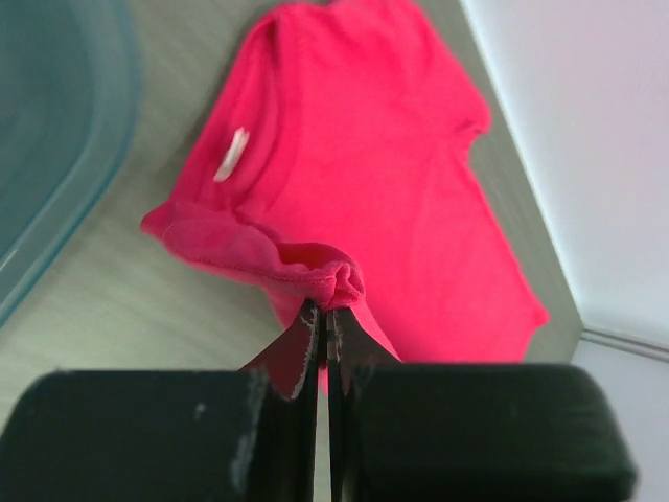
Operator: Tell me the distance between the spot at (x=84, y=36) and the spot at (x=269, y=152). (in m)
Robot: approx. 0.150 m
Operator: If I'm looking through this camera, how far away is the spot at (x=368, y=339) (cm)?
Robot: approx. 10.0 cm
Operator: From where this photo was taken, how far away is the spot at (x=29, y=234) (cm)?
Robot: approx. 15.3 cm
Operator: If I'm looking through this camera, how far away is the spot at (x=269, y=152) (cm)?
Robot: approx. 29.6 cm
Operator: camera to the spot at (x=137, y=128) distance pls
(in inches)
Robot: approx. 9.4 in
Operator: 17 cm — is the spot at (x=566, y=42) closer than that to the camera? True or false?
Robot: false
